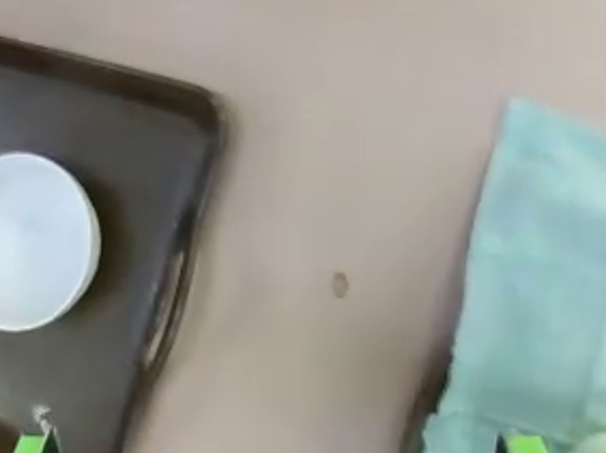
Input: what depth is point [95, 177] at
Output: approximately 53 cm
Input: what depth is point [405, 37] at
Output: approximately 49 cm
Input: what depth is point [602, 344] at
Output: approximately 44 cm
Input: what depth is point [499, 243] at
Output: approximately 44 cm
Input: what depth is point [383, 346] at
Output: approximately 48 cm
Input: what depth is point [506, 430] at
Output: approximately 44 cm
